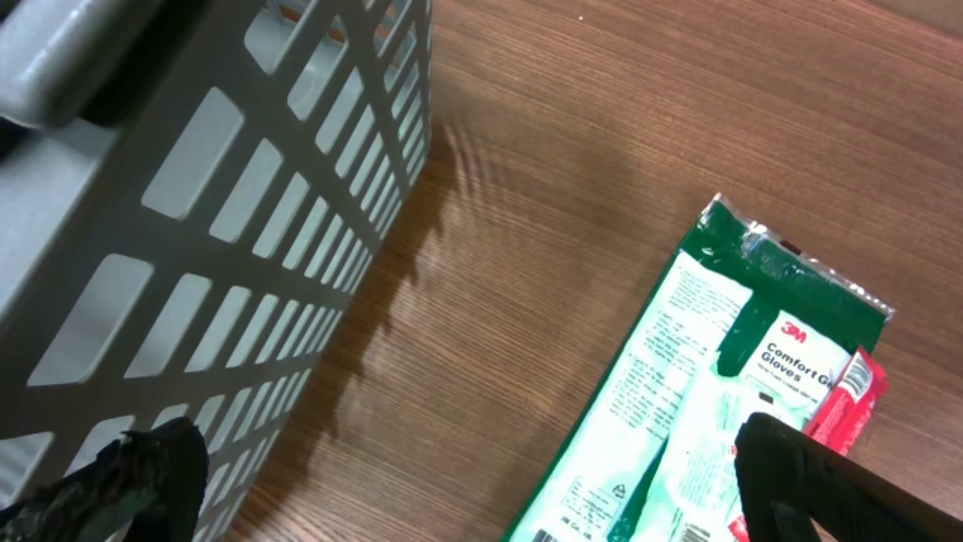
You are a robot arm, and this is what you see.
Determine if the grey slotted basket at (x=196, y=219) is positioned left of the end effector. (yes/no) Answer: Yes.
Figure out the distance from the fingertips to the packet at (x=741, y=283). No need to be exact. Tell me briefly. Answer: About 28 cm from the packet at (x=741, y=283).
How deep is the grey slotted basket relative to the fingertips, in the gripper's pointing direction? No need to be exact. Answer in a sentence. Answer: It's 4 cm.
For the tool to point directly at the grey slotted basket, does it move up or down in the camera picture? Answer in a sentence. Answer: Move up in the image.
